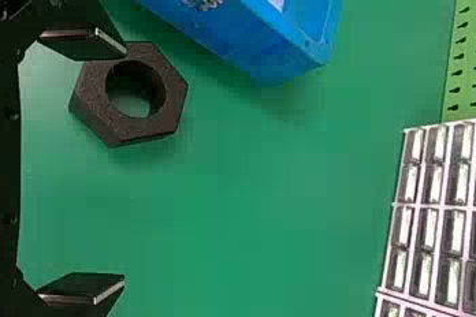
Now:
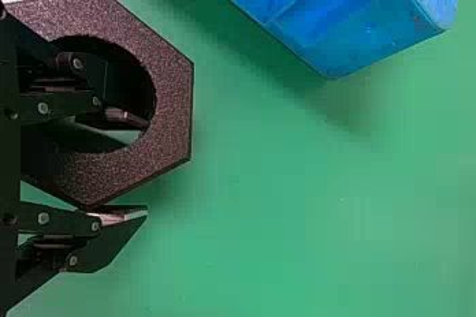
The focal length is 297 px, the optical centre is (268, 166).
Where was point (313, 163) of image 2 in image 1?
[261, 142]
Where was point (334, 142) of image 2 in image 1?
[274, 128]
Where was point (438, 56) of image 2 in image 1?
[344, 65]
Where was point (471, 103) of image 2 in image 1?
[370, 94]
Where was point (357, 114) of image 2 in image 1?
[288, 109]
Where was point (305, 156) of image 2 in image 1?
[256, 138]
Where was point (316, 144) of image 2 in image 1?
[262, 130]
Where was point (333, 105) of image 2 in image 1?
[272, 105]
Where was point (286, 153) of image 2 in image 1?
[244, 137]
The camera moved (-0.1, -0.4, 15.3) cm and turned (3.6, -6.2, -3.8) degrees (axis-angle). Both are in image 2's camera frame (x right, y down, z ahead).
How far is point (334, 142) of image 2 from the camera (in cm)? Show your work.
Match in image 1: (274, 128)
Lens distortion: small
Without the rotation = (274, 128) rotated by (-3.6, 6.2, 3.8) degrees = (308, 148)
Shift in x = 308 − 334 = -26 px
Pixels from centre = 308 − 268 = 40 px
Depth = (focal length × move right − pixels from centre × move ahead) / shift = (297 × (-0.1) − 40 × 15.3) / (-26) = (-29.7 − 612) / (-26) = -641.7 / (-26) = 24.7 cm
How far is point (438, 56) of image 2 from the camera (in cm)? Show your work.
Match in image 1: (344, 65)
Lens distortion: small
Without the rotation = (344, 65) rotated by (-3.6, 6.2, 3.8) degrees = (384, 89)
Shift in x = 384 − 438 = -54 px
Pixels from centre = 384 − 268 = 116 px
Depth = (focal length × move right − pixels from centre × move ahead) / shift = (297 × (-0.1) − 116 × 15.3) / (-54) = (-29.7 − 1774.8) / (-54) = -1804.5 / (-54) = 33.4 cm
